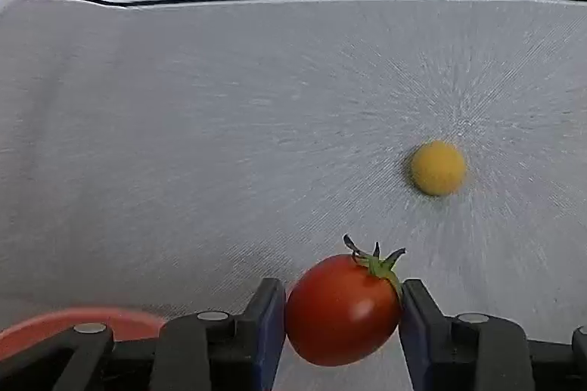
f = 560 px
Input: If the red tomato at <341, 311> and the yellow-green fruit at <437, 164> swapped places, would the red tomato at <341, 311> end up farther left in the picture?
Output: no
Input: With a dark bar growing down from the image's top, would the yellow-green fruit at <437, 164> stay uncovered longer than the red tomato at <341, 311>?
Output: no
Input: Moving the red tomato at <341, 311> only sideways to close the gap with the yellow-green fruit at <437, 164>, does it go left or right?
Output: right
